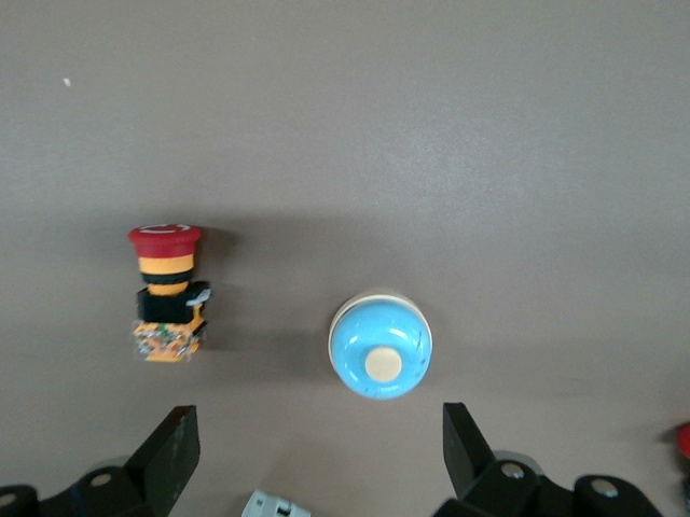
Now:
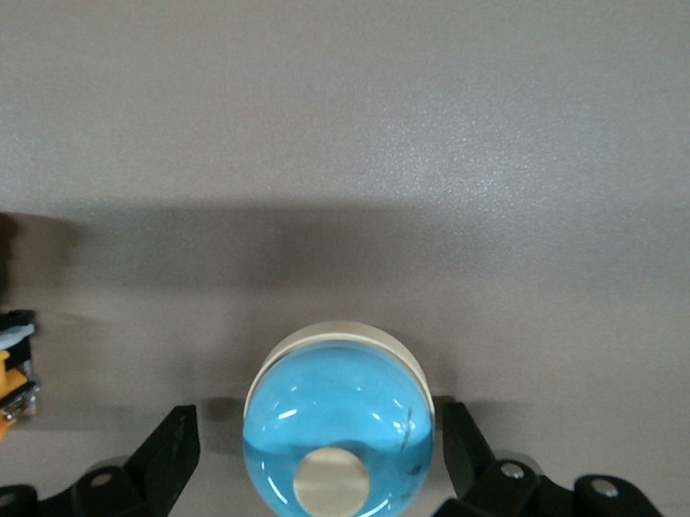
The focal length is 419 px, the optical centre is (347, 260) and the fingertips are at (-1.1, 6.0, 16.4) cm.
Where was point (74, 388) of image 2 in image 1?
[227, 326]
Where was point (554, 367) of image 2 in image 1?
[496, 318]
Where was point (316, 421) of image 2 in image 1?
[374, 336]
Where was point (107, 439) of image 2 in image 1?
[244, 355]
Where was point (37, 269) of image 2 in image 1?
[211, 259]
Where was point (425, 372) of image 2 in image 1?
[427, 318]
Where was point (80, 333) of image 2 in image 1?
[233, 295]
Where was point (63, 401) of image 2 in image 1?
[219, 333]
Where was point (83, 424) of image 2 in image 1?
[230, 347]
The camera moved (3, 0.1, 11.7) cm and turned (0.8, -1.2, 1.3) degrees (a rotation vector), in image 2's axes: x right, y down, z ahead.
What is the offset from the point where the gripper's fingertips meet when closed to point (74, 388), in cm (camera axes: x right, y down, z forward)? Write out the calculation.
Same point in image 1: (227, 326)
Lens distortion: small
With the camera's turn undone = (227, 326) rotated by (-0.8, 1.2, -1.3) degrees = (238, 334)
Disparity in x = 238 - 74 = 164 px
Pixels from centre = 238 - 347 = -109 px
Depth = (focal length * move right - pixels from centre * move ahead) / disparity = (419 * 3 - (-109) * 11.7) / 164 = (1257 - (-1275.3)) / 164 = 2532.3 / 164 = 15.4 cm
Right of the camera = (x - centre x) * depth / focal length = (74 - 347) * 15.4 / 419 = -10.0 cm
Down from the camera = (y - centre y) * depth / focal length = (388 - 260) * 15.4 / 419 = 4.7 cm
From the fingertips = (right, down, depth) - fingertips = (-10.0, 4.7, 15.4) - (-1.1, 6.0, 16.4) = (-8.9, -1.3, -1.0) cm
Between the fingers? no
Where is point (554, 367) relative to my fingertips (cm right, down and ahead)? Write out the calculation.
Same point in image 1: (496, 318)
Lens distortion: small
With the camera's turn undone = (496, 318) rotated by (-0.8, 1.2, -1.3) degrees = (508, 321)
Disparity in x = 508 - 554 = -46 px
Pixels from centre = 508 - 347 = 161 px
Depth = (focal length * move right - pixels from centre * move ahead) / disparity = (419 * 3 - 161 * 11.7) / (-46) = (1257 - 1883.7) / (-46) = -626.7 / (-46) = 13.6 cm
Right of the camera = (x - centre x) * depth / focal length = (554 - 347) * 13.6 / 419 = 6.7 cm
Down from the camera = (y - centre y) * depth / focal length = (367 - 260) * 13.6 / 419 = 3.5 cm
From the fingertips = (right, down, depth) - fingertips = (6.7, 3.5, 13.6) - (-1.1, 6.0, 16.4) = (7.8, -2.5, -2.8) cm
Between the fingers? no
